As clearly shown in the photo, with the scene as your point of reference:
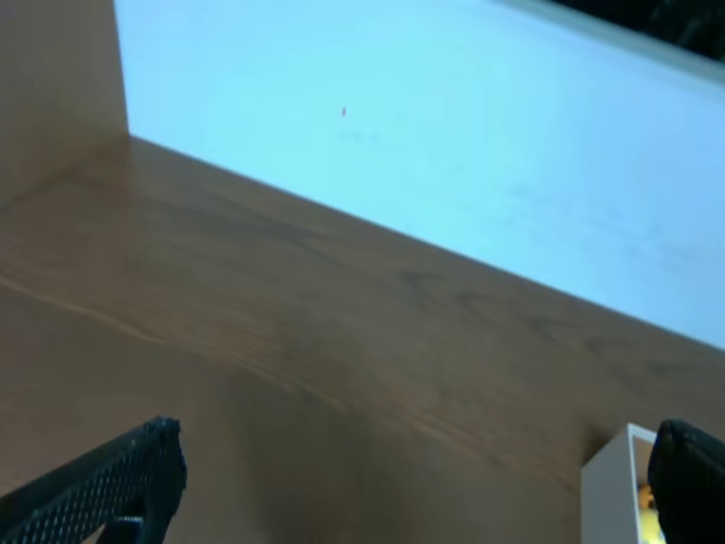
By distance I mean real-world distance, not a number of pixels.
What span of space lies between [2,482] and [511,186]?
0.66 meters

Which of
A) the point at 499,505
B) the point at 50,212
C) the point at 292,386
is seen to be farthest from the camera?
the point at 50,212

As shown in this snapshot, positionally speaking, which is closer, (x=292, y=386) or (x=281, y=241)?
(x=292, y=386)

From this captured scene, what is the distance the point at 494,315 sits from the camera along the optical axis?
0.71m

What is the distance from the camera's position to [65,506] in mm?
71

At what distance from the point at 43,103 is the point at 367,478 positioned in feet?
2.08

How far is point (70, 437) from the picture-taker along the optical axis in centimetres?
47.8

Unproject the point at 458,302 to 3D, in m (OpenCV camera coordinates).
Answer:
(0.142, 0.046, 0.715)

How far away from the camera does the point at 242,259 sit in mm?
697

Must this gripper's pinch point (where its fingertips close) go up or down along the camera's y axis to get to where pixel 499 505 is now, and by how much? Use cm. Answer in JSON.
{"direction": "down", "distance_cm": 21.0}

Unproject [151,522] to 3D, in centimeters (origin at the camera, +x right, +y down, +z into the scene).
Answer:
(-3.7, 4.5, 9.1)

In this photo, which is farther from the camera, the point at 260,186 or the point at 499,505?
the point at 260,186

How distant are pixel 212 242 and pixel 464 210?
374 millimetres

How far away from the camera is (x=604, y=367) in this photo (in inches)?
26.55

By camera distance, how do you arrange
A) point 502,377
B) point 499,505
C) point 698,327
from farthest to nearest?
point 698,327 > point 502,377 > point 499,505

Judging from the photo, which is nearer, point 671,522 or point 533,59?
point 671,522

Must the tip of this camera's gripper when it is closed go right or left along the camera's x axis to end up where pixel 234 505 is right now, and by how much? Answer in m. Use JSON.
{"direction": "left", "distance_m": 0.124}

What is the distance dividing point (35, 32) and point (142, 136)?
9.25 inches

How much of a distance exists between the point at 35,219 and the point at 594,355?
0.79 metres

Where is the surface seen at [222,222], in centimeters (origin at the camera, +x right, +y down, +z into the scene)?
(-20.4, -7.2, 74.6)

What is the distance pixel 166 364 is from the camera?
554mm

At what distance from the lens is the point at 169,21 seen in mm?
734

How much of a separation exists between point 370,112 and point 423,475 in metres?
0.49

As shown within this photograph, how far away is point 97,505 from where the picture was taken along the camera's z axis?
0.253ft

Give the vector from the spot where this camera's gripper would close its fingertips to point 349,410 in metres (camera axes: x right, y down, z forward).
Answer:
(-0.022, 0.121, 0.457)

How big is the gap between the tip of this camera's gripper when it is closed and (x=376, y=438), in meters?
0.46

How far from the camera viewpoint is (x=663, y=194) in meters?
0.64
